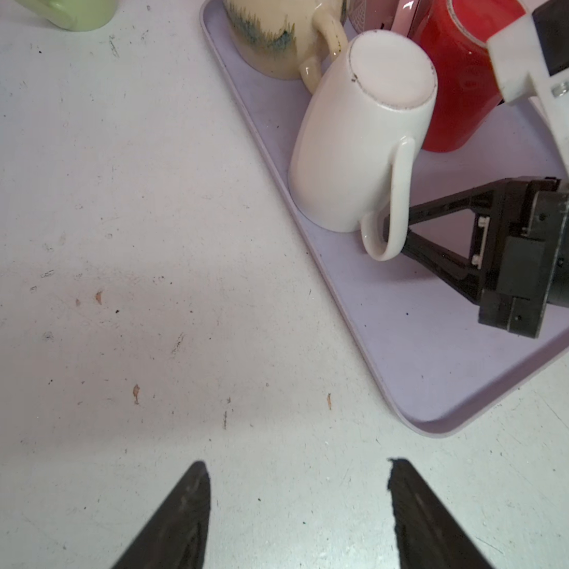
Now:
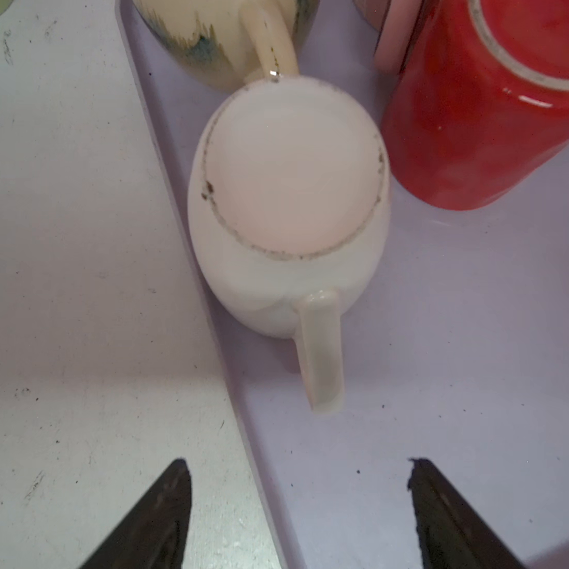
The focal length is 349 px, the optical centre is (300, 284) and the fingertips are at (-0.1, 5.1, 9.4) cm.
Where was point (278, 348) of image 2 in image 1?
[342, 238]
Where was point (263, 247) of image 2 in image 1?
[387, 103]
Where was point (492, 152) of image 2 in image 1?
[463, 97]
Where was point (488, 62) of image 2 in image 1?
[462, 39]
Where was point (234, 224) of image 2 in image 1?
[372, 92]
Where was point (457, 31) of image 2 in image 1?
[443, 24]
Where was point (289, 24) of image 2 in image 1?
[341, 26]
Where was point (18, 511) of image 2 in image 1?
[167, 363]
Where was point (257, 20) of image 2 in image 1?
[326, 19]
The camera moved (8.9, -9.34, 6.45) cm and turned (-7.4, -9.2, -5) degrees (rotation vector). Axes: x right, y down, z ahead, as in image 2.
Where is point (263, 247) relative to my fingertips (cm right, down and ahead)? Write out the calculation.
In image 1: (387, 103)
Lens distortion: small
With the camera's turn undone = (387, 103) rotated by (7.4, 9.2, 5) degrees = (480, 40)
Disparity in x = 480 - 263 = 217 px
Pixels from centre = 480 - 300 = 180 px
Depth = (focal length · move right - pixels from centre · move ahead) / disparity = (349 · 8.9 - 180 · 6.45) / 217 = (3106.1 - 1161) / 217 = 1945.1 / 217 = 9.0 cm
Right of the camera = (x - centre x) · depth / focal length = (263 - 300) · 9.0 / 349 = -1.0 cm
Down from the camera = (y - centre y) · depth / focal length = (247 - 284) · 9.0 / 349 = -1.0 cm
From the fingertips = (right, down, depth) - fingertips = (-1.0, -1.0, 9.0) - (-0.1, 5.1, 9.4) = (-0.9, -6.1, -0.4) cm
Would closing now pinch that exact spot? no
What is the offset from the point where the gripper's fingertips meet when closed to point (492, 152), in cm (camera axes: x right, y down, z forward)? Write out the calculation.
In image 1: (463, 97)
Lens distortion: small, but non-square pixels can throw off triangulation
Depth by eye ≈ 15.3 cm
Right of the camera ≈ 8.4 cm
Down from the camera ≈ -5.4 cm
From the fingertips = (right, down, depth) - fingertips = (8.4, -5.4, 15.3) - (-0.1, 5.1, 9.4) = (8.5, -10.5, 5.9) cm
Would closing now pinch that exact spot? no
